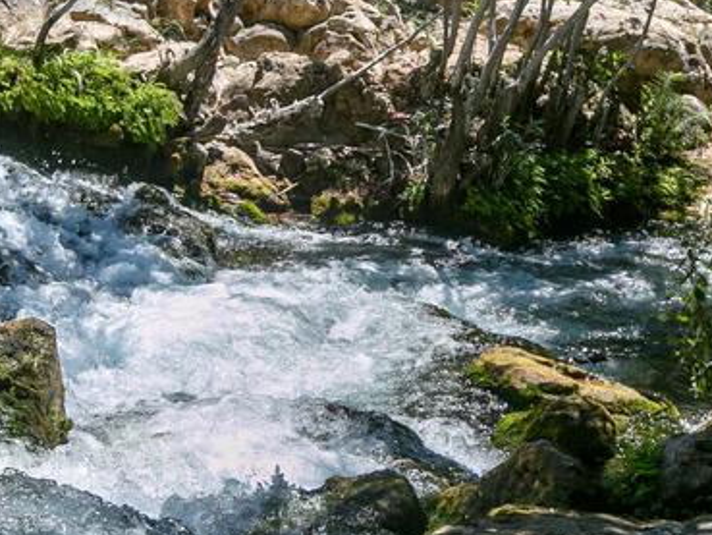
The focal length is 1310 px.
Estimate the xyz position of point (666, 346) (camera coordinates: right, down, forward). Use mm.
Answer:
(2448, 617, 10687)

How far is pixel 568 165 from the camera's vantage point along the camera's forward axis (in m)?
14.6

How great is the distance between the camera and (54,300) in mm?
9818

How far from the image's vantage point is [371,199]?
1410cm

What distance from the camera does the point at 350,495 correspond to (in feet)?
19.2

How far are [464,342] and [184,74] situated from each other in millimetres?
5918

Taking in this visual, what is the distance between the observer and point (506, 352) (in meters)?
9.05

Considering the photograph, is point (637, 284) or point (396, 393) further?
point (637, 284)

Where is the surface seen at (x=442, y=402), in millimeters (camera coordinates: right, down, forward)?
(537, 853, 8459)

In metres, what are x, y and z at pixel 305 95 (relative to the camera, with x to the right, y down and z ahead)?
(-0.59, -1.98, 14.90)

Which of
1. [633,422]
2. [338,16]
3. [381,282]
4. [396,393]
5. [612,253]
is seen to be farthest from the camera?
[338,16]

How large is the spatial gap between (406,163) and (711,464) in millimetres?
8766

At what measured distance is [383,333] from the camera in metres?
9.97

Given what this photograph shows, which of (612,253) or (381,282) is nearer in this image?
(381,282)

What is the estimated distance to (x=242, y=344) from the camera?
9.41 metres

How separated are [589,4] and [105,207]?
5560mm

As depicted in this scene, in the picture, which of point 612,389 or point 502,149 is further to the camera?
point 502,149

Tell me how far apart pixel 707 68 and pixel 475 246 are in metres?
5.68

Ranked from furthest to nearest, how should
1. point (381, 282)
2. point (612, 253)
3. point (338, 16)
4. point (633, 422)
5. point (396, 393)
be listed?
point (338, 16)
point (612, 253)
point (381, 282)
point (396, 393)
point (633, 422)

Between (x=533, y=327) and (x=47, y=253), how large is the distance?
4.16 metres

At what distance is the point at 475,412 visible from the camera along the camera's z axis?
327 inches

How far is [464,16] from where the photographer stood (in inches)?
692

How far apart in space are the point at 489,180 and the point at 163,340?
19.0 feet
